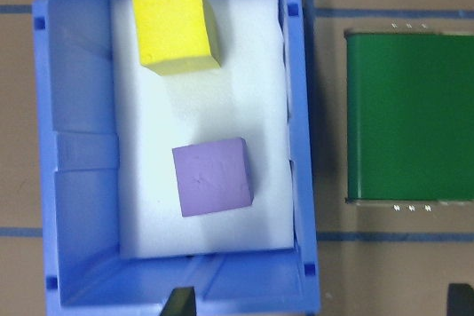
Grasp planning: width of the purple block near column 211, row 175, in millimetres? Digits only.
65
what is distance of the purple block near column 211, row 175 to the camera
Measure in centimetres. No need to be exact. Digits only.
37
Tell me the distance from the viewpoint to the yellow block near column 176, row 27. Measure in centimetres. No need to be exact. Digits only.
36
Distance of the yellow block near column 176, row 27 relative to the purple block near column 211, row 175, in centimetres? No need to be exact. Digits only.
14
